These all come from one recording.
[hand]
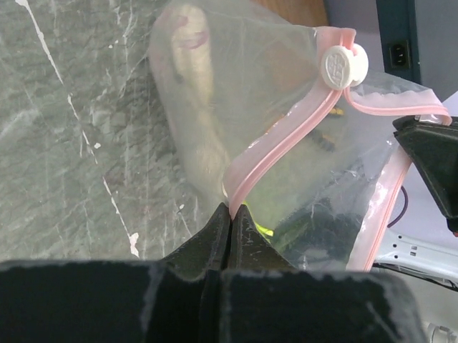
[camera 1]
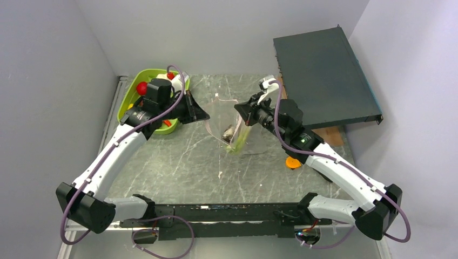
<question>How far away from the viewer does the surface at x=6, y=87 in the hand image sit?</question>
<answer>approx. 319 millimeters</answer>
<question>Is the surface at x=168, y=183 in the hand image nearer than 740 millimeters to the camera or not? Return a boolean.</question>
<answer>true</answer>
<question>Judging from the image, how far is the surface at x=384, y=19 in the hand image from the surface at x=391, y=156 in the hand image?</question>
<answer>approx. 220 millimeters</answer>
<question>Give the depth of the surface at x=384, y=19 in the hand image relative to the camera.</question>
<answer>approx. 327 millimeters</answer>
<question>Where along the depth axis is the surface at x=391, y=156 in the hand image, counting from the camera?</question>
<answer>approx. 190 millimeters</answer>
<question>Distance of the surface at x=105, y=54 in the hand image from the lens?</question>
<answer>approx. 380 millimeters</answer>
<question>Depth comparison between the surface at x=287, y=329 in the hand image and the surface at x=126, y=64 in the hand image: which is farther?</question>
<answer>the surface at x=126, y=64 in the hand image</answer>
